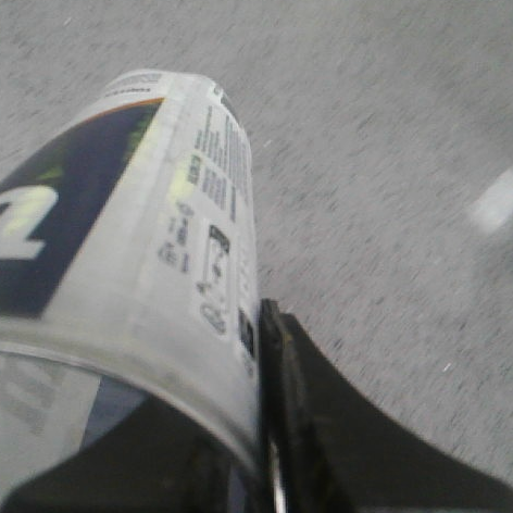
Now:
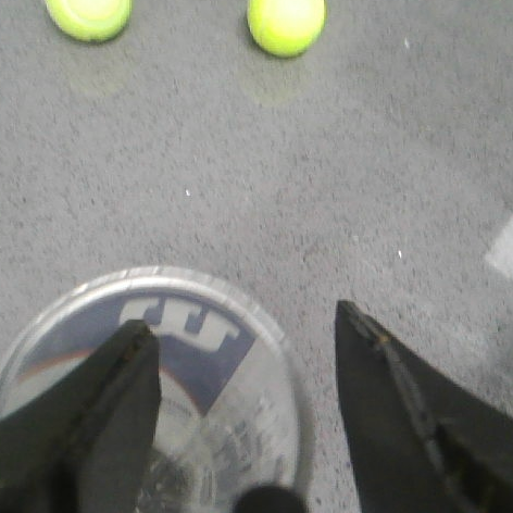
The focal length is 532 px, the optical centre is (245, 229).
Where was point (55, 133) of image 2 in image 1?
out of view
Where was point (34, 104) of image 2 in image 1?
out of view
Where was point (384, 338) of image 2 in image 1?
on the gripper
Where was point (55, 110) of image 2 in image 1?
out of view
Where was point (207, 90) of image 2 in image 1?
out of view
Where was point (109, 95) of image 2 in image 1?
out of view
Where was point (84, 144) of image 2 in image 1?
out of view
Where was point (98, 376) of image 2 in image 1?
on the gripper
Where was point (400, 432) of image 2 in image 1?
on the gripper
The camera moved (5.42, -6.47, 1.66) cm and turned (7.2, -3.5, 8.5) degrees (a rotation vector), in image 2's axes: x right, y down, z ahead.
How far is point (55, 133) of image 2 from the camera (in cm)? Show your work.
Match in image 1: out of view, so can't triangulate
Estimated depth ~ 40.2 cm
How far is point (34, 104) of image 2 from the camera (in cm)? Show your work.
Match in image 1: out of view, so can't triangulate
Estimated depth ~ 41.2 cm
